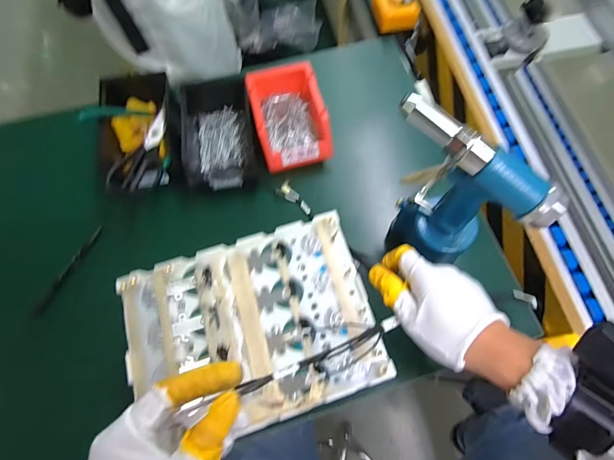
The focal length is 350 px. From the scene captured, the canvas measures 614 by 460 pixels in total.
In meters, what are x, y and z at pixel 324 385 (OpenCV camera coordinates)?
(0.017, 0.146, 0.326)

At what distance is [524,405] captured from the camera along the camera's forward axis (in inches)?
10.11

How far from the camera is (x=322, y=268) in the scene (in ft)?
1.220

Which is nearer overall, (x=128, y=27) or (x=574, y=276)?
(x=574, y=276)

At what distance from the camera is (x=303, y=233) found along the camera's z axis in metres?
0.389

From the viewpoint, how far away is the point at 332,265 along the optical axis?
37.0 centimetres

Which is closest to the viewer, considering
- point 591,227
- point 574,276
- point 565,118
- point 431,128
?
point 431,128

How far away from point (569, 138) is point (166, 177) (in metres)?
1.241

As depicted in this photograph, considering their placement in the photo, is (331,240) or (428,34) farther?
(428,34)

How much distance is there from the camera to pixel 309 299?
36.4cm

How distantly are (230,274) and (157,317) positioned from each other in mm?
83

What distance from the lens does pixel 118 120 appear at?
593 mm

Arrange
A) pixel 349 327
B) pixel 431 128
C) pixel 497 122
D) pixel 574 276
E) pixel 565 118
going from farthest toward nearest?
1. pixel 565 118
2. pixel 497 122
3. pixel 574 276
4. pixel 349 327
5. pixel 431 128

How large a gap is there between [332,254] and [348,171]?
478 mm

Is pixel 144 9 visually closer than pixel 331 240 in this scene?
No

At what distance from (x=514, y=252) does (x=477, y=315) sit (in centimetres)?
30.2

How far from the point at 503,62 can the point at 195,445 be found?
39.51 inches

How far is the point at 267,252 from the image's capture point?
15.05 inches

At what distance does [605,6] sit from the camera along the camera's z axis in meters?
0.803

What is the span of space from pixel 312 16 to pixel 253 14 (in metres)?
0.288

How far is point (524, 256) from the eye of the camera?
51.5 centimetres

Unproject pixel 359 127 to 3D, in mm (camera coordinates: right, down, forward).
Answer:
(121, -233, 783)

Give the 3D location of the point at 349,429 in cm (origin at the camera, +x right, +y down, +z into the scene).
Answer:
(14.2, 66.0, 114.1)
